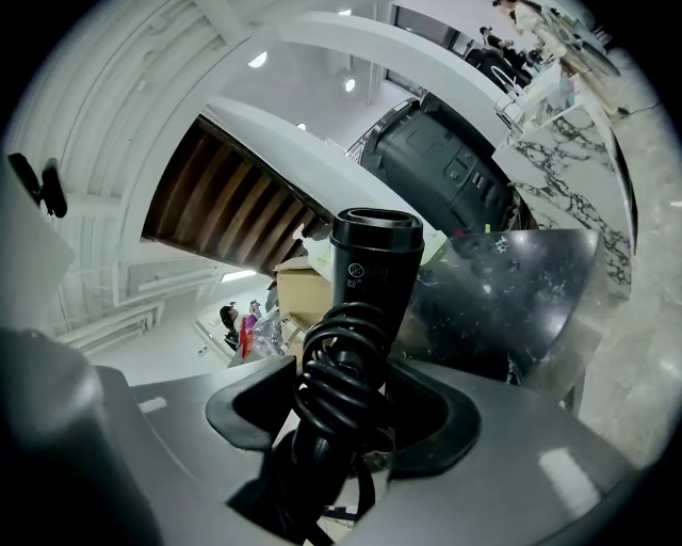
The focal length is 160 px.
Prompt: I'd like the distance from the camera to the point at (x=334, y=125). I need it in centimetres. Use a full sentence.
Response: Seen from the camera, the point at (x=334, y=125) lies at a depth of 488.9 centimetres.

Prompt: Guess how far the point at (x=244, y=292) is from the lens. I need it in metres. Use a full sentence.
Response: Relative to the camera, the point at (x=244, y=292) sits at a depth of 3.270 metres.

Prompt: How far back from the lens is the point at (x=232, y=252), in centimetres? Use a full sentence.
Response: The distance from the camera to the point at (x=232, y=252) is 191.7 centimetres.

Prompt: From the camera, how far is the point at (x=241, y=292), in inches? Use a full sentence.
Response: Seen from the camera, the point at (x=241, y=292) lies at a depth of 126.6 inches.

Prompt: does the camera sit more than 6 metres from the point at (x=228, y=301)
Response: no

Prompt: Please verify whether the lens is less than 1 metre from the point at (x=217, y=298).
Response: no

